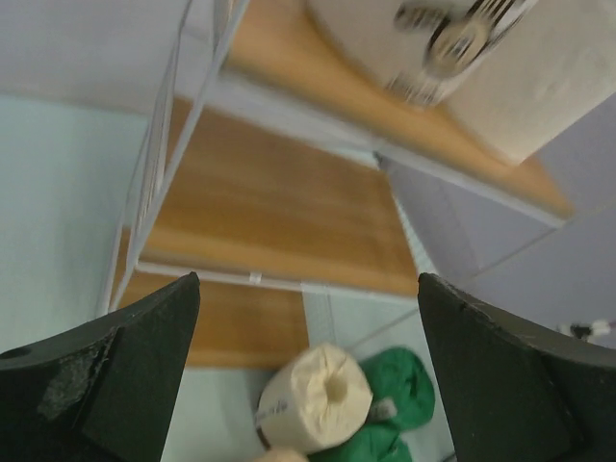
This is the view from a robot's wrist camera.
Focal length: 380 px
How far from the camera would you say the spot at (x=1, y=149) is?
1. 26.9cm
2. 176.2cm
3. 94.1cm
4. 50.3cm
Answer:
4
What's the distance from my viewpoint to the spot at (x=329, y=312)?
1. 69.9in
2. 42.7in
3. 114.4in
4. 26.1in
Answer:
4
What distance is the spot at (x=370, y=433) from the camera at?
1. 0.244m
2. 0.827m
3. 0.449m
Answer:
3
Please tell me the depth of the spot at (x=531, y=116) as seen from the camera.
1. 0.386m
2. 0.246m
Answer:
2
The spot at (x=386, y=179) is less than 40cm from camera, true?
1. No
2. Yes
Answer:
1
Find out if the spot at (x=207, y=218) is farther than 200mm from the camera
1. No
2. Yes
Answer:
2
